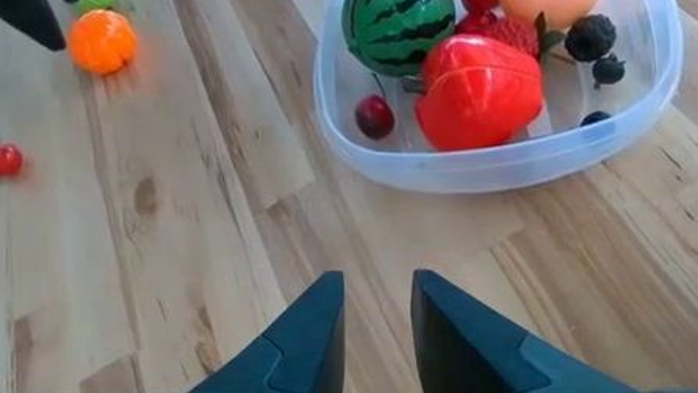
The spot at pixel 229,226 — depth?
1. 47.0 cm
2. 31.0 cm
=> 2. 31.0 cm
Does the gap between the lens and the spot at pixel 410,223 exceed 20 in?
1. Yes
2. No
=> 2. No
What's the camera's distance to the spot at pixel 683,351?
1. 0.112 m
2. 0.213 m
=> 2. 0.213 m
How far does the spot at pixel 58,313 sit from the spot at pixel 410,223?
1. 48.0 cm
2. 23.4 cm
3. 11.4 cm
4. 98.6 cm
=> 2. 23.4 cm
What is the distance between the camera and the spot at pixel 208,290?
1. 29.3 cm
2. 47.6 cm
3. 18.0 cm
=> 1. 29.3 cm
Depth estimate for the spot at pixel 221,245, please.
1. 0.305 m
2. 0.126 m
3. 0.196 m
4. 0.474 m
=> 1. 0.305 m
